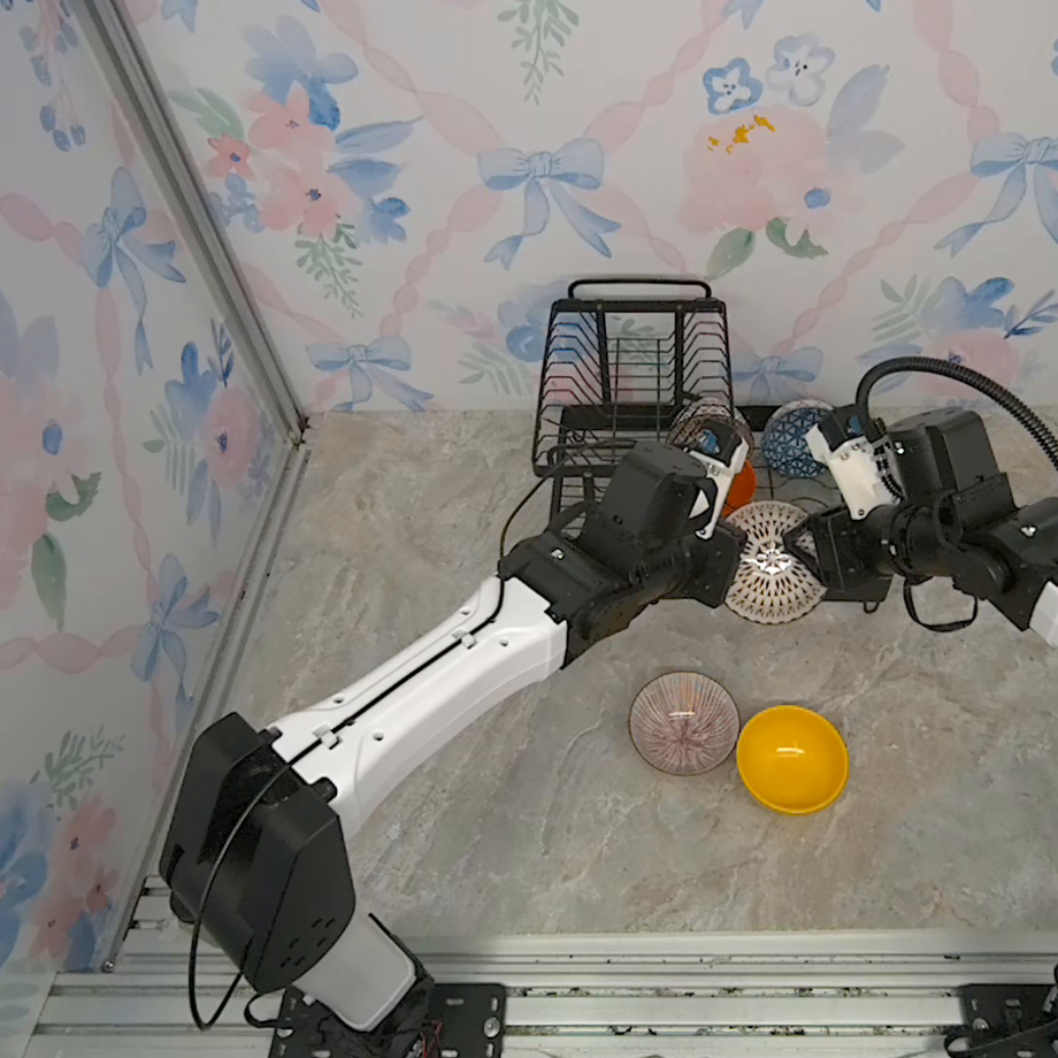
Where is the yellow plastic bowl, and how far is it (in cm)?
(794, 758), 87.8 cm
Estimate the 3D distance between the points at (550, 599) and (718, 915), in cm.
44.2
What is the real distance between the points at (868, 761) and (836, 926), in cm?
17.2
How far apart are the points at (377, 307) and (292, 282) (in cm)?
10.5
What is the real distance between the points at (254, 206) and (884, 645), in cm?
90.2
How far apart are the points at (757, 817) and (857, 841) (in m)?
0.102
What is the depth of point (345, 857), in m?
0.442
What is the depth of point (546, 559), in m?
0.579
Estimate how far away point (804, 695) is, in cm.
96.6
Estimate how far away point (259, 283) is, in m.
1.087
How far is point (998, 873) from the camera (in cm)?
84.3
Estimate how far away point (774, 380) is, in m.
1.226
